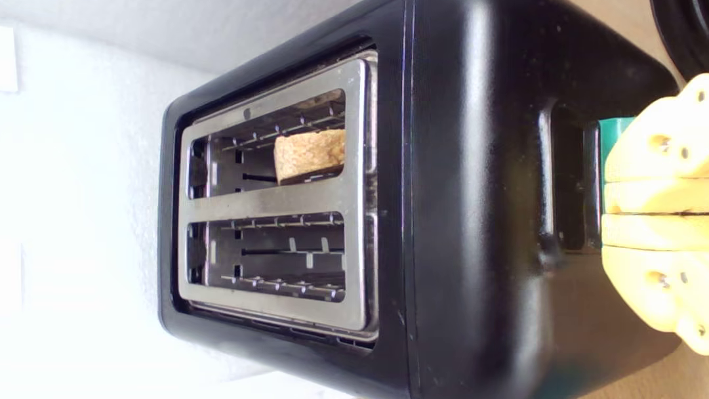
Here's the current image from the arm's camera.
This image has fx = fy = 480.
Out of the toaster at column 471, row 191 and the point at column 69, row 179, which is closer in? the toaster at column 471, row 191
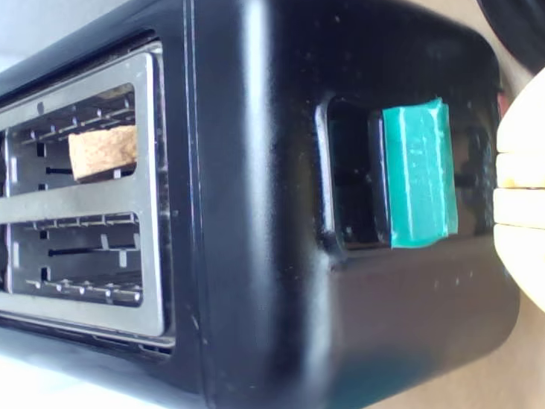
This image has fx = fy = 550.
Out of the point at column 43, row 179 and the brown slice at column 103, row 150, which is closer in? the brown slice at column 103, row 150
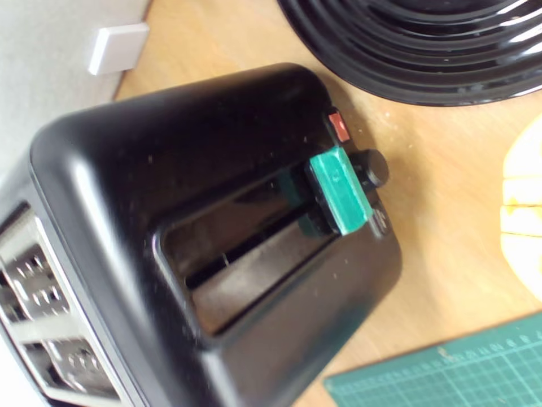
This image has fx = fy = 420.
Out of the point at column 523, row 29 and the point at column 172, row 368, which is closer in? the point at column 172, row 368
